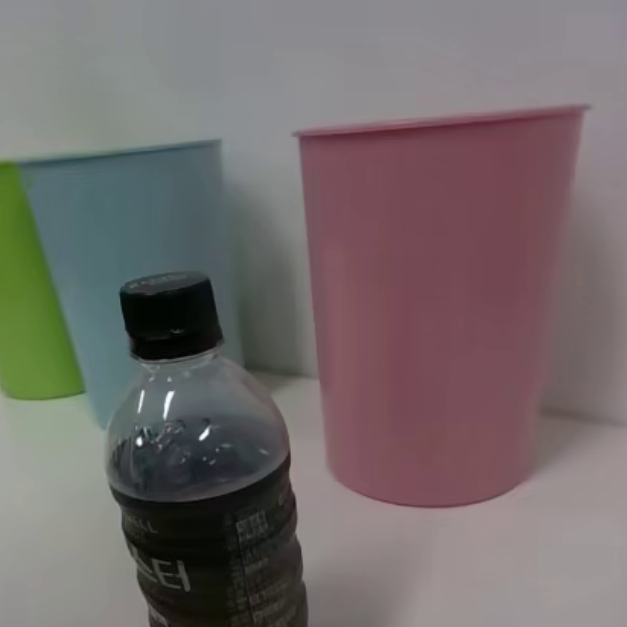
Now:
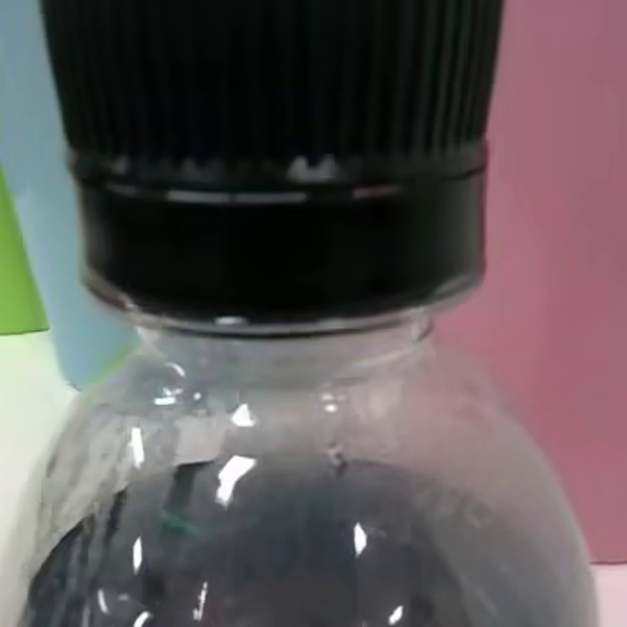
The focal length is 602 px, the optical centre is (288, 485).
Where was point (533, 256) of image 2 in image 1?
[364, 323]
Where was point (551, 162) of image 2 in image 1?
[362, 275]
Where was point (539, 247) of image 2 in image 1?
[366, 318]
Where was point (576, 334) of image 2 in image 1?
[395, 364]
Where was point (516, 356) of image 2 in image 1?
[368, 380]
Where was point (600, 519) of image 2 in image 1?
[437, 477]
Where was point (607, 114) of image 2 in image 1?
[381, 252]
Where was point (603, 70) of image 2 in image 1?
[374, 233]
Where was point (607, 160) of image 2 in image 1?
[387, 274]
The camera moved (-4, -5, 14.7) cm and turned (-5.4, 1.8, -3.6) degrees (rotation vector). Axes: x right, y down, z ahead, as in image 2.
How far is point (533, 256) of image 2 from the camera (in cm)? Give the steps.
Match in image 1: (364, 323)
Lens distortion: small
Without the rotation = (364, 323) rotated by (5.4, -1.8, 3.6) degrees = (359, 266)
Shift in x = 359 - 533 = -174 px
Pixels from centre = 359 - 288 = 71 px
Depth = (focal length × move right - pixels from centre × move ahead) / shift = (602 × (-4) - 71 × 14.7) / (-174) = (-2408 - 1043.7) / (-174) = -3451.7 / (-174) = 19.8 cm
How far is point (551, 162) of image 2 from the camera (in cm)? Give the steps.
Match in image 1: (362, 275)
Lens distortion: too large to triangulate
Depth by eye ≈ 17.8 cm
